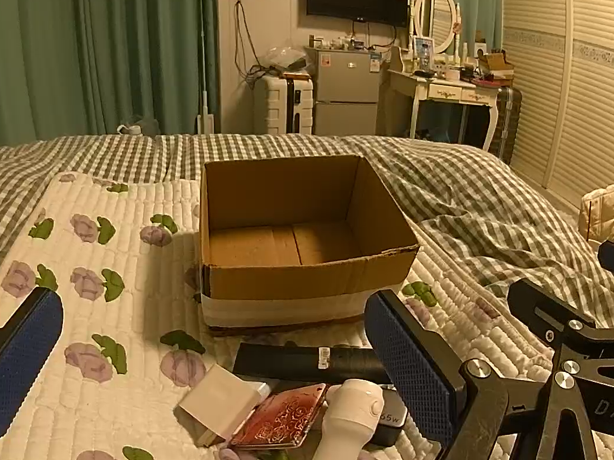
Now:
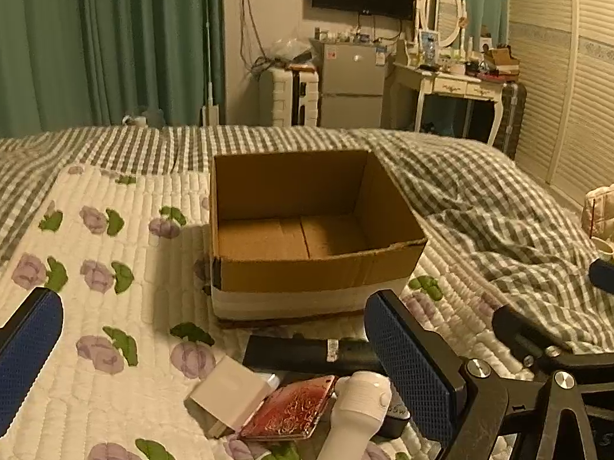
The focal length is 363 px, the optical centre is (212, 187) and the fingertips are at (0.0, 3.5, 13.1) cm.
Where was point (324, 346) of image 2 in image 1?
[316, 354]
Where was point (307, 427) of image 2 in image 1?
[298, 436]
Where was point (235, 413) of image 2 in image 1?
[225, 421]
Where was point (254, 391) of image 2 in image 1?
[244, 400]
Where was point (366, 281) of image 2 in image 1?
[358, 288]
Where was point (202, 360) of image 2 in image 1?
[192, 368]
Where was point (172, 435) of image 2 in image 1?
[160, 444]
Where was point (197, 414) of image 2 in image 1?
[187, 423]
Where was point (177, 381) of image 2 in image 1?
[167, 390]
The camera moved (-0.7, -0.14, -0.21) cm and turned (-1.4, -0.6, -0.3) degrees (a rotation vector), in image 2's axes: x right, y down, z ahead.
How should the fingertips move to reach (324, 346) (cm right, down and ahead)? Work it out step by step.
In image 1: (316, 354)
Lens distortion: too large to triangulate
Depth by eye ≈ 30.4 cm
Right of the camera ≈ 10.5 cm
Down from the camera ≈ 14.9 cm
Offset = (right, down, depth) - fingertips = (10.5, 14.9, 30.4) - (0.0, 3.5, 13.1) = (10.5, 11.4, 17.3) cm
Would closing now pinch that exact spot? no
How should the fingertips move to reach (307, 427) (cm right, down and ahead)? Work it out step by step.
In image 1: (298, 436)
Lens distortion: too large to triangulate
Depth by eye ≈ 22.0 cm
Right of the camera ≈ 7.1 cm
Down from the camera ≈ 17.9 cm
Offset = (right, down, depth) - fingertips = (7.1, 17.9, 22.0) - (0.0, 3.5, 13.1) = (7.1, 14.4, 8.9) cm
Would closing now pinch that exact spot? no
